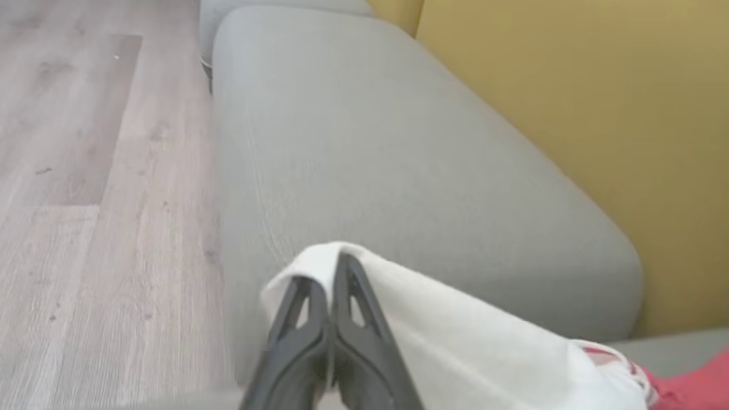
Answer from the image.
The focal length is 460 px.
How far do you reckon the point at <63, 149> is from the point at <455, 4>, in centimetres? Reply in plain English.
Taking depth into account, the point at <63, 149> and the point at <455, 4> are 111.9cm apart.
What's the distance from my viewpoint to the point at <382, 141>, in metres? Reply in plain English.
The point at <382, 141> has a depth from the camera of 0.725m.
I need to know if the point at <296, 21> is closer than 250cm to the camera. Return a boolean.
true
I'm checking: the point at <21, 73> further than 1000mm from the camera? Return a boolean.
true
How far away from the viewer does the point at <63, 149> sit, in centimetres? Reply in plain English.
The distance between the lens and the point at <63, 149> is 115.0cm.
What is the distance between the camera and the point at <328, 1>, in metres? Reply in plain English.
In this image, the depth of the point at <328, 1> is roughly 1.515m.
